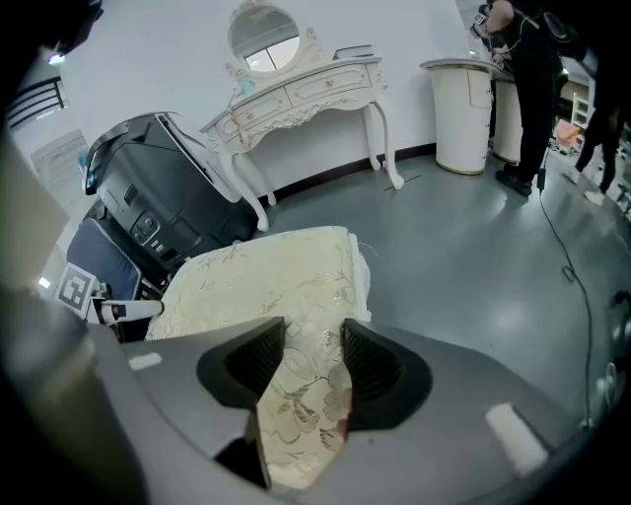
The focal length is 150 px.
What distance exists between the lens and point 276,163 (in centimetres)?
111.3

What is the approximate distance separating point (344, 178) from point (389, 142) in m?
0.54

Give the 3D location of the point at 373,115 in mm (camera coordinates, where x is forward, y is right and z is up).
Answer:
(811, 418, 962)

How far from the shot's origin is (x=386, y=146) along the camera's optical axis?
70.1 centimetres

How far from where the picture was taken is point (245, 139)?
1.989ft

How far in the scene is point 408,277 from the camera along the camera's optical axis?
50.5cm

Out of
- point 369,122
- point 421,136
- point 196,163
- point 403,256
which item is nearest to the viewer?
point 403,256

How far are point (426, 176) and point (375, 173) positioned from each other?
1.297ft

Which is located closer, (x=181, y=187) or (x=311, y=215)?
(x=181, y=187)

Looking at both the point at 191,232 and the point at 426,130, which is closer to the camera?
the point at 191,232

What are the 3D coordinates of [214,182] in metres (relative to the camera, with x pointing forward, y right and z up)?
(0.794, -0.628, 0.428)

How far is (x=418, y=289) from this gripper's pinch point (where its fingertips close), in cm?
52.6

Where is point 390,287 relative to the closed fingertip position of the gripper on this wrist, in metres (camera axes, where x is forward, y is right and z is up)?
(0.402, 0.289, -0.082)

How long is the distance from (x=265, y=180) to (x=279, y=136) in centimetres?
37.3

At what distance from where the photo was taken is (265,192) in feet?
4.09

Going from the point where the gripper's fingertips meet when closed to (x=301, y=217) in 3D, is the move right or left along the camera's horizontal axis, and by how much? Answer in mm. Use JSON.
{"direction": "left", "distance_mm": 84}

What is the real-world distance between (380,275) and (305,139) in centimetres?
110.0

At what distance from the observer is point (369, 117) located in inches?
31.99

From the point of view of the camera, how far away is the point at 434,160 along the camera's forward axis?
95.8 centimetres

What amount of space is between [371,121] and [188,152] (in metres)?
1.20

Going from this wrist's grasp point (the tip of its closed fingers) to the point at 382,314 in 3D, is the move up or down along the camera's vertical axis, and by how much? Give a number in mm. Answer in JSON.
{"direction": "down", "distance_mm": 163}

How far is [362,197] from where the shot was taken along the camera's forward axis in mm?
924

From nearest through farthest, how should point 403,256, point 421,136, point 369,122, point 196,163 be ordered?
point 403,256 → point 196,163 → point 369,122 → point 421,136

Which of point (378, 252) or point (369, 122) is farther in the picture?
point (369, 122)

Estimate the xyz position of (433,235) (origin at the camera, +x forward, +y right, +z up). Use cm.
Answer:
(56.4, 53.0, 7.0)

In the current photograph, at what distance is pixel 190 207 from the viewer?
0.61 metres

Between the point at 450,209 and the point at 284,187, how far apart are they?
4.032ft
